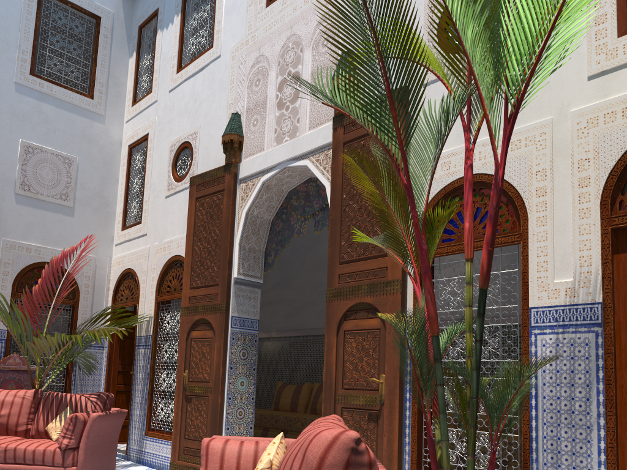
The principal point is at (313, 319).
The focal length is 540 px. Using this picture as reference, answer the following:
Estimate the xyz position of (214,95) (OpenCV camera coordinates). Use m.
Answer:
(-0.87, -1.97, 4.72)

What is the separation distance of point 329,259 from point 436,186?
80 cm

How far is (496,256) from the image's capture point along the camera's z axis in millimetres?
5124

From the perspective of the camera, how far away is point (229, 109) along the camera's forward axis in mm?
4507

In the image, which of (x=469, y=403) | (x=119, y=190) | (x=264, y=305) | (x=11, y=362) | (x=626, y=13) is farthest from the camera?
(x=264, y=305)

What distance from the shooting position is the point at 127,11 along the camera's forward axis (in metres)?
6.17

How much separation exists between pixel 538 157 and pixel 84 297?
15.4ft

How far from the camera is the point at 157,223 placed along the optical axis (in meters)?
5.23

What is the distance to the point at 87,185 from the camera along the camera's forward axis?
5.74 meters

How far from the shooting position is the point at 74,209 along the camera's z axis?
562cm

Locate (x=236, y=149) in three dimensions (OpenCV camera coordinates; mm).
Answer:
(-616, -1357, 4263)

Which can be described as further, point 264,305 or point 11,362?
point 264,305

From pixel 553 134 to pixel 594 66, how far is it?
0.32 meters

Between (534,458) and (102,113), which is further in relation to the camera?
(102,113)

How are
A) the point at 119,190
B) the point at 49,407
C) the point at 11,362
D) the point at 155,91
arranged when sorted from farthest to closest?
the point at 119,190 → the point at 155,91 → the point at 11,362 → the point at 49,407

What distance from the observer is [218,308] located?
4.16 metres

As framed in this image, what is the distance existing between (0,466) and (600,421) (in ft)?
11.7

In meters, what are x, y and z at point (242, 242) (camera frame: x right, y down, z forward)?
(-0.56, -0.61, 4.21)

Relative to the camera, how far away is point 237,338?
418cm

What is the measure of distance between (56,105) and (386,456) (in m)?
5.02

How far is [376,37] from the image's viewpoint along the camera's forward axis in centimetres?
176

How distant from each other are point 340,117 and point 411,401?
6.07 feet
